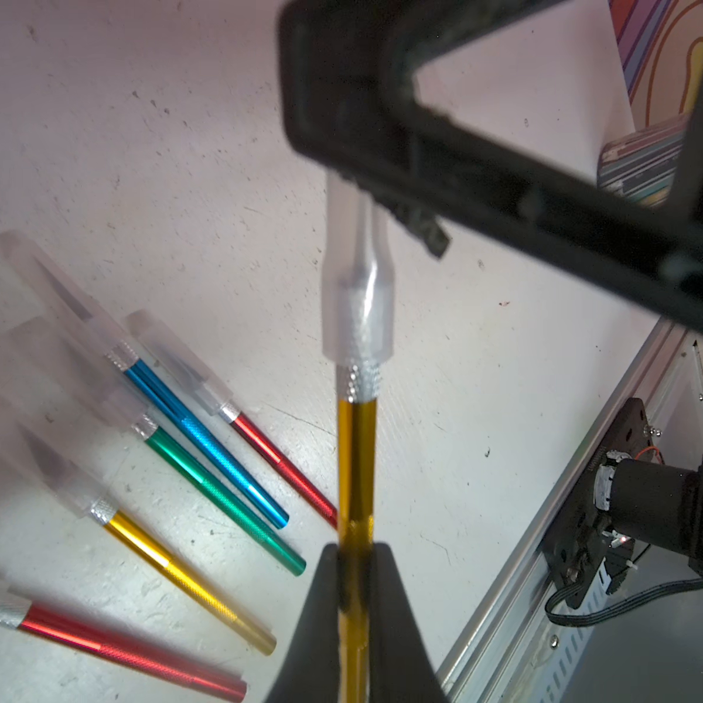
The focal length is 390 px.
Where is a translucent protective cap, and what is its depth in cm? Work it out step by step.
Pixel: (195, 376)
Edges: (132, 313), (223, 406)
Apparent span = sqrt((223 - 132)**2 + (406 - 313)**2) = 130 px
Physical span ~ 4.8 cm
Distance = focal length * physical span / apparent span = 390 * 4.8 / 130 = 14.4 cm
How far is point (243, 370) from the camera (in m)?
0.174
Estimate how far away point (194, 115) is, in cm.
16.3
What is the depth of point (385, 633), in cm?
6.7
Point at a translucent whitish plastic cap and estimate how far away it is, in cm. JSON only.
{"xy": [86, 374], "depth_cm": 13.9}
